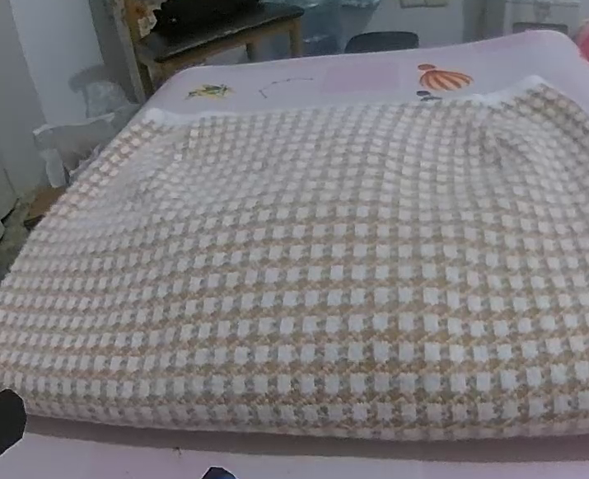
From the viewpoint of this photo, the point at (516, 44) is 56.2 cm away.
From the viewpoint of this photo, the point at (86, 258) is 30.1 cm away.
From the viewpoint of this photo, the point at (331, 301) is 22.3 cm away.
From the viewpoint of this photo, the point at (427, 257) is 23.2 cm away.
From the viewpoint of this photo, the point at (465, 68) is 53.6 cm away.
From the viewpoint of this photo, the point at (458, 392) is 18.9 cm away.
